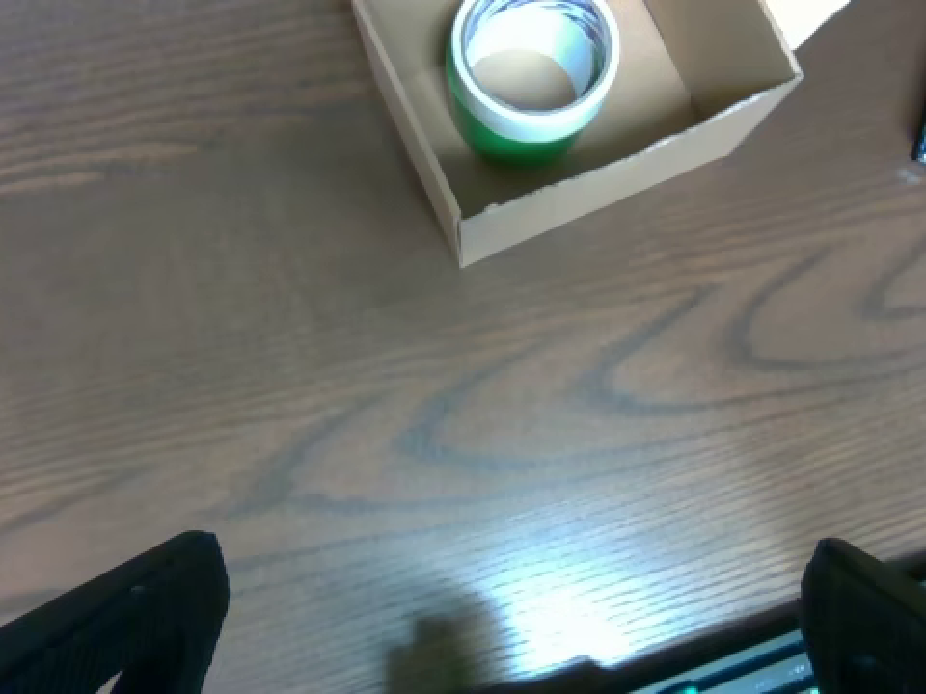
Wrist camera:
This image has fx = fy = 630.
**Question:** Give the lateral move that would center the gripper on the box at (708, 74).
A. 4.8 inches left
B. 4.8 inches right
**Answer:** B.

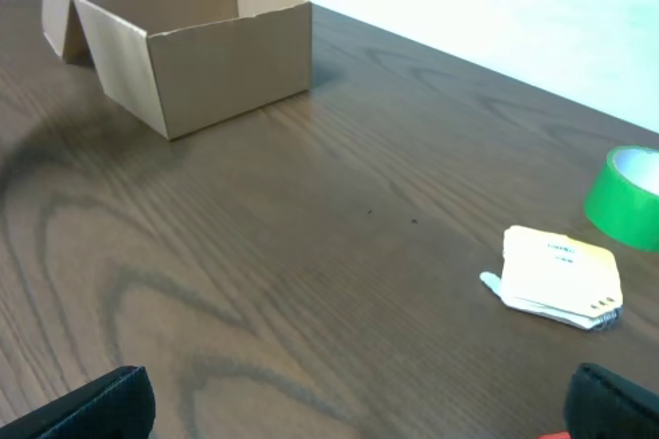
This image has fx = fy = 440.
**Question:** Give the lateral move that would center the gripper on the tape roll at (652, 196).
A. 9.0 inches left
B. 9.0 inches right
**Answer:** B.

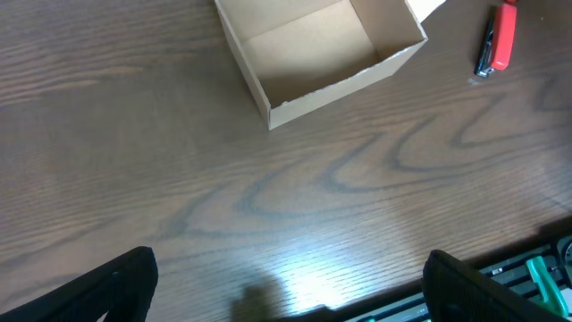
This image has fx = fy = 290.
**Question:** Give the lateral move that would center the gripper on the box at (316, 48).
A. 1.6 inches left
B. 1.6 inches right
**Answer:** B.

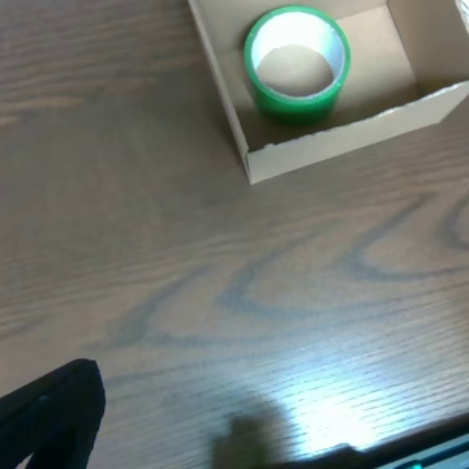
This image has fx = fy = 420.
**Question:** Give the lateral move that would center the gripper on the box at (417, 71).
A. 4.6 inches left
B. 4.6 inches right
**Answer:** B.

